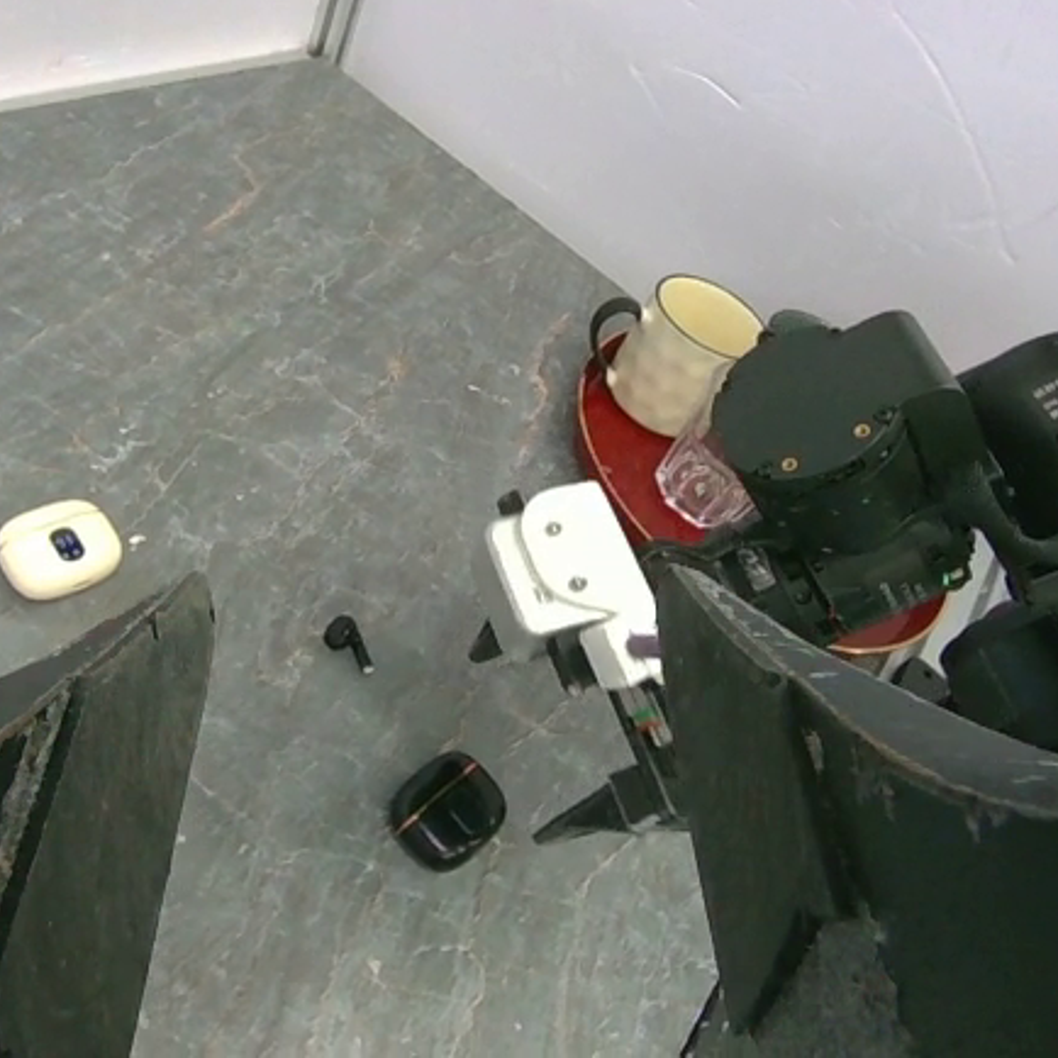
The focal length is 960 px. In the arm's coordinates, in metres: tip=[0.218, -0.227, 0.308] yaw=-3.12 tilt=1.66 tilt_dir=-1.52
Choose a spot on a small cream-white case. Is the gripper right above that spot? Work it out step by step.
Small cream-white case: at (59, 547)
Where the gripper would land: below the picture
Error right in the picture ≈ -0.097 m
Error up in the picture ≈ 0.197 m
Picture right, in the arm's axes = (cos(yaw), sin(yaw)) = (cos(-3.12), sin(-3.12)) = (-1.000, -0.022)
Picture up, in the arm's axes = (-sin(yaw), cos(yaw)) = (0.022, -1.000)
Move = error right × picture right + error up × picture up = -0.097 × (-1.000, -0.022) + 0.197 × (0.022, -1.000) = (0.101, -0.195) m
New position = tip + move = (0.218, -0.227) + (0.101, -0.195) = (0.319, -0.422) m
Length of the move = √(0.101² + (-0.195)²) = 0.220 m
Lined up (within 0.02 m)? 0.220 ≥ 0.02, so no
